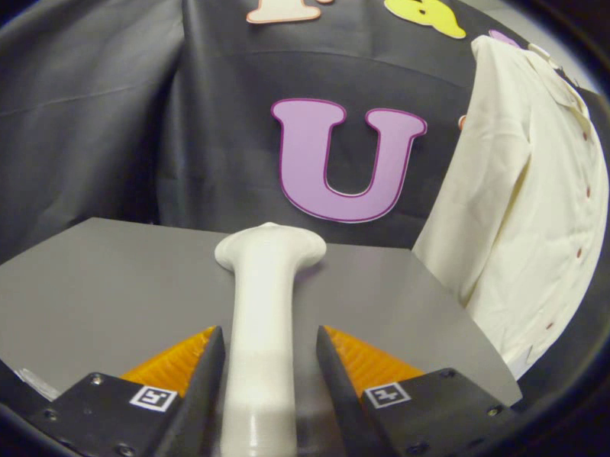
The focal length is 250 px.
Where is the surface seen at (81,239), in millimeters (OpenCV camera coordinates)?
(-318, 17, 253)

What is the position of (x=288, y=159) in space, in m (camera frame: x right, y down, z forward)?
(-0.031, -0.167, 0.505)

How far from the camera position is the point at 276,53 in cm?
39.7

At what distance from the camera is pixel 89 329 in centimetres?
12.4

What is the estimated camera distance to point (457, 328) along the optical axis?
0.612 ft

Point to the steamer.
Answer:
(264, 328)

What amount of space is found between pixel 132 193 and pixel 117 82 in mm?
248

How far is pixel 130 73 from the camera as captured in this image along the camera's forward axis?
10.90 inches

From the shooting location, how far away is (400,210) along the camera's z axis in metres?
0.51

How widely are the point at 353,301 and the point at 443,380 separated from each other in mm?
163

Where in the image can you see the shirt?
[526,198]

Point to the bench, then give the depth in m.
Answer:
(87, 290), 0.165 m

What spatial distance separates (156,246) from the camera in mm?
278

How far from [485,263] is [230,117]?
520 mm

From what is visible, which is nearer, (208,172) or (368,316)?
(368,316)

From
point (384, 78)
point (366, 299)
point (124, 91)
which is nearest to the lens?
point (366, 299)

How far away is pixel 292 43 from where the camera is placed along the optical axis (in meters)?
0.39

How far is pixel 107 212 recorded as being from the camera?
1.084 feet

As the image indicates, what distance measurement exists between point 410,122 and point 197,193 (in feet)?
1.55

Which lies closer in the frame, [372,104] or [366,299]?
[366,299]
